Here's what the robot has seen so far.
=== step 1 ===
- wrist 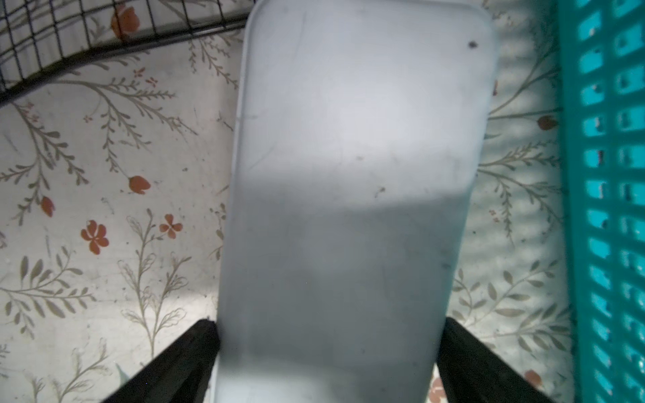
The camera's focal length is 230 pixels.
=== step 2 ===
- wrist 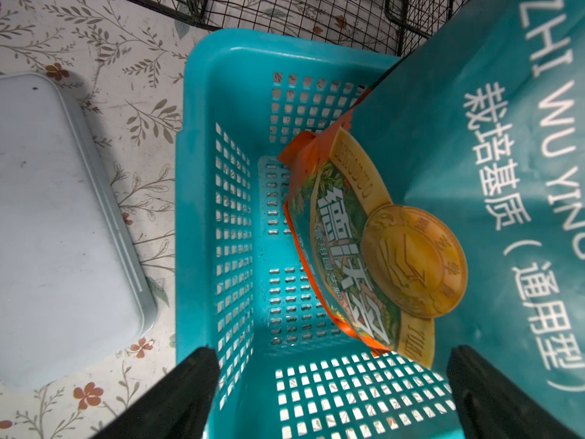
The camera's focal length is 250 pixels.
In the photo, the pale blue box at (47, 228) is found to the left of the gripper.
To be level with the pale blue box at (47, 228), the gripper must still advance 90 millimetres.
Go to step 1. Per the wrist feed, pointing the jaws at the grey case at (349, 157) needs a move up.
